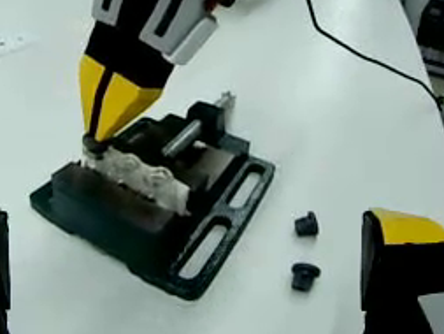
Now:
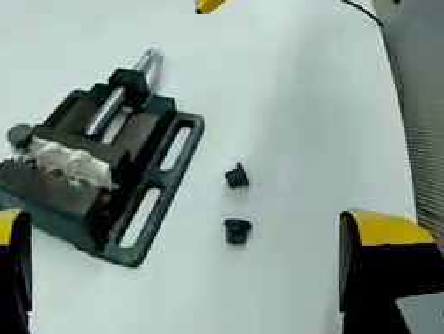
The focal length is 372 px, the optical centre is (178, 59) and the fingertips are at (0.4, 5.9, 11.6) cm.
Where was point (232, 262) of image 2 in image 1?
[297, 308]
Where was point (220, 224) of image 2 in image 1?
[287, 268]
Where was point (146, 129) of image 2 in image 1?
[222, 164]
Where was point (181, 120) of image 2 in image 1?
[253, 164]
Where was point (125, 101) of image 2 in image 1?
[201, 134]
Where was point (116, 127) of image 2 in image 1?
[190, 157]
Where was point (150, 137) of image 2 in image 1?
[223, 173]
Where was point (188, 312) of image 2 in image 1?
out of view
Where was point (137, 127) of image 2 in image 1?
[214, 160]
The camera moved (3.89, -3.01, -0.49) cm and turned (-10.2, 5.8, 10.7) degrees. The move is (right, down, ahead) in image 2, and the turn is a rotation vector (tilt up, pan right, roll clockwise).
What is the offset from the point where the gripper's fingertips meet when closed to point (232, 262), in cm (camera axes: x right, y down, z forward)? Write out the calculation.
Match in image 1: (297, 308)
Lens distortion: too large to triangulate
Depth by eye: about 20.8 cm
Right of the camera: about 3.4 cm
Down from the camera: about 12.9 cm
From the fingertips = (right, down, depth) - fingertips = (3.4, 12.9, 20.8) - (0.4, 5.9, 11.6) = (3.0, 7.0, 9.2) cm
If I closed now, would that point be between the fingertips? no
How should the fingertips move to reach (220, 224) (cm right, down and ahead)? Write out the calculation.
Match in image 1: (287, 268)
Lens distortion: too large to triangulate
Depth by eye: about 23.5 cm
Right of the camera: about 2.8 cm
Down from the camera: about 11.3 cm
From the fingertips = (right, down, depth) - fingertips = (2.8, 11.3, 23.5) - (0.4, 5.9, 11.6) = (2.4, 5.4, 11.9) cm
If I closed now, would that point be between the fingertips? no
